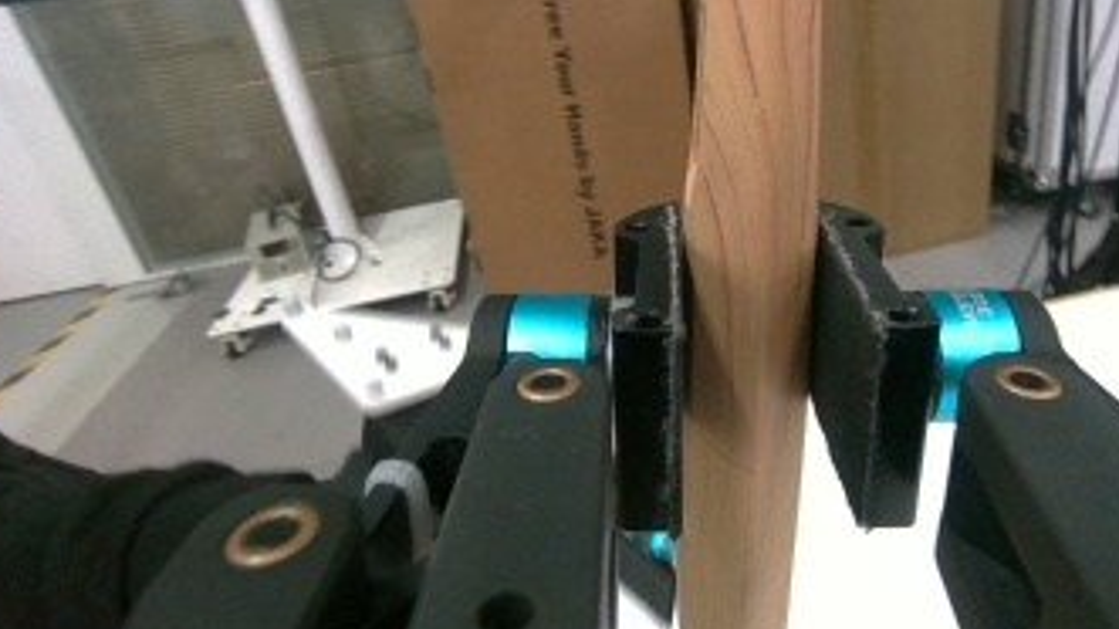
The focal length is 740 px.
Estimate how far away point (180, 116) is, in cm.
232.1
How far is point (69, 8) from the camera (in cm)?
214.7
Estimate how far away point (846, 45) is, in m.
1.783
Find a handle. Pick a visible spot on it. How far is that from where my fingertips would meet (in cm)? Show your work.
Where the fingertips would meet: at (724, 281), depth ≈ 11.2 cm
Handle: at (755, 89), depth ≈ 9.0 cm
Ahead = object depth − fingertip depth = 9.0 − 11.2 = -2.2 cm
Right of the fingertips ≈ 0.2 cm
Down from the fingertips ≈ -2.5 cm
Straight-line distance = √(ahead² + right² + down²) = √((-2.2)² + 0.2² + (-2.5)²) = 3.3 cm
